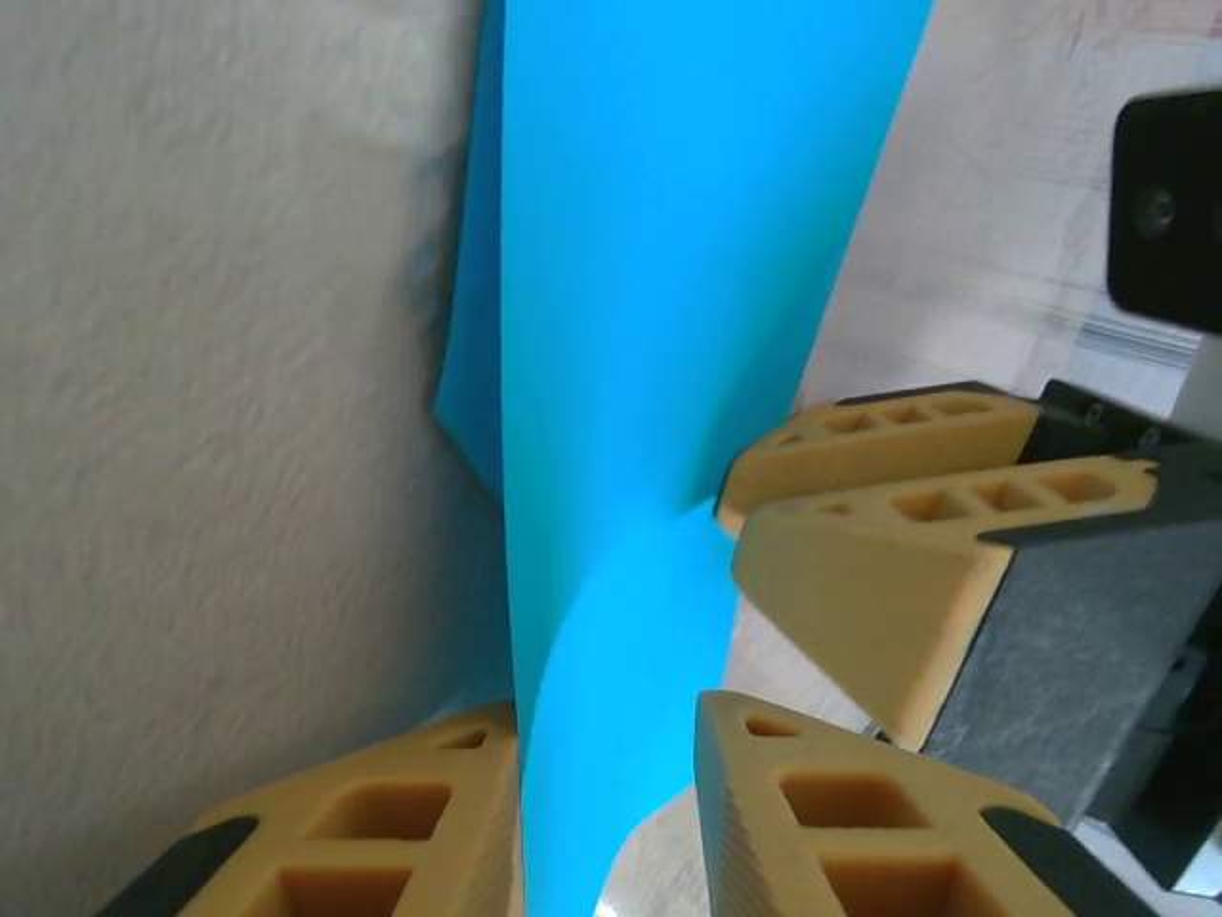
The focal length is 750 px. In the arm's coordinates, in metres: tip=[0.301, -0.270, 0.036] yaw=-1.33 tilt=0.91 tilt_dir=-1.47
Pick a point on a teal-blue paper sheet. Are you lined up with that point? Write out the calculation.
Teal-blue paper sheet: pixel (684, 157)
Where the gripper would land if lowered vertically: (519, 666)
Gap right in the image ≈ 0.037 m
Gap up in the image ≈ 0.061 m
Image right, in the arm's axes = (cos(yaw), sin(yaw)) = (cos(-1.33), sin(-1.33)) = (0.238, -0.971)
Image up, in the arm's axes = (-sin(yaw), cos(yaw)) = (0.971, 0.238)
Move = gap right * image right + gap up * image up = 0.037 * (0.238, -0.971) + 0.061 * (0.971, 0.238) = (0.068, -0.021) m
Goal = tip + move = (0.301, -0.270) + (0.068, -0.021) = (0.369, -0.291) m
Length of the move = sqrt(0.068^2 + (-0.021)^2) = 0.071 m
Lined up (within 0.02 m)? 0.071 >= 0.02, so no
